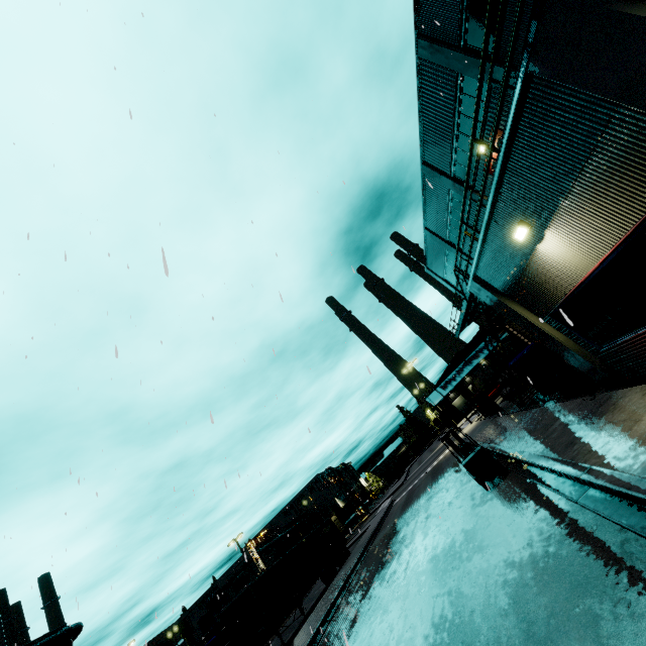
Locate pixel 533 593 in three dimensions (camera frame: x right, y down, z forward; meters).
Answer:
(3.35, 4.30, 5.14)

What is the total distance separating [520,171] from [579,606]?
7.02m

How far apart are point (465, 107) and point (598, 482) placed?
17890mm

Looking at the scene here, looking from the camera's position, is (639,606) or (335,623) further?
(335,623)

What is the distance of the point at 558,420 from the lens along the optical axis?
34.9ft

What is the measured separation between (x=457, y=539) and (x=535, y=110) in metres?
11.3

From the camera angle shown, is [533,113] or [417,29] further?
[417,29]

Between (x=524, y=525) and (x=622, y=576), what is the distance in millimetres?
3611

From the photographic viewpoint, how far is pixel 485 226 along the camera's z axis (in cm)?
809

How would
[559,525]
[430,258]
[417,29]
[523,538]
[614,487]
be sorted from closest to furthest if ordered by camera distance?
1. [614,487]
2. [559,525]
3. [523,538]
4. [417,29]
5. [430,258]

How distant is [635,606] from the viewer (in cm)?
358

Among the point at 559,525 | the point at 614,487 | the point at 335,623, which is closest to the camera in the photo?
the point at 614,487

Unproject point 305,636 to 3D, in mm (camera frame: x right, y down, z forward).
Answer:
(-833, 14782, 15234)

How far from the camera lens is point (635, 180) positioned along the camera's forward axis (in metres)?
4.86

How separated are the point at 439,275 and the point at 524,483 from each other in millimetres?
29299

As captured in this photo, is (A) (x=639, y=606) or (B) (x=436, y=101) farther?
(B) (x=436, y=101)

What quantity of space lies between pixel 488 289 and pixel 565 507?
6.47m

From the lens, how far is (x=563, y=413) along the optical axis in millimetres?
10844

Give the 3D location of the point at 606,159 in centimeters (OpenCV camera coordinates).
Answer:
(435, -250, 496)

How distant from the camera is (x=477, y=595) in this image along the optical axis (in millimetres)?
6445

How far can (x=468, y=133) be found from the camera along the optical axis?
17766 millimetres

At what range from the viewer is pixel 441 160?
21.0 metres

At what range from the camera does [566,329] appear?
9328 mm
